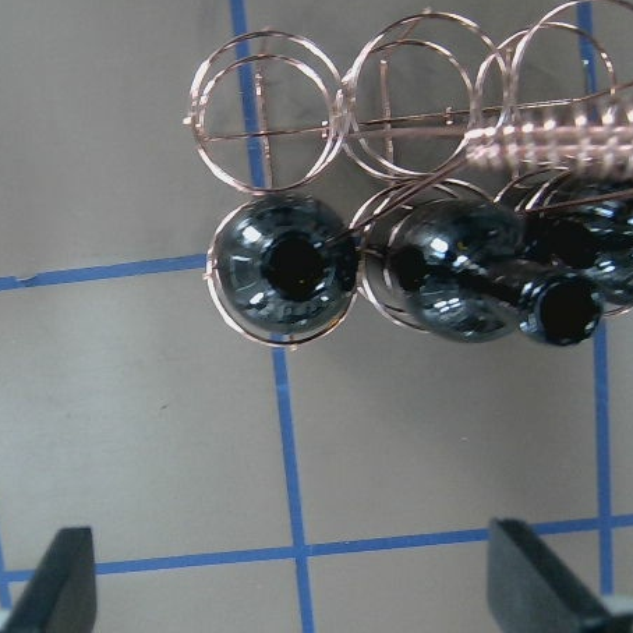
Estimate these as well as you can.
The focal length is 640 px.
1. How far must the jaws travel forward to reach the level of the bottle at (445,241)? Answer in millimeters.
158 mm
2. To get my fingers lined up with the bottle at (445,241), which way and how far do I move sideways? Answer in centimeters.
8.7 cm to the right
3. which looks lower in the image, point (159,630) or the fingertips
point (159,630)
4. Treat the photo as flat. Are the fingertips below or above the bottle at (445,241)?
below
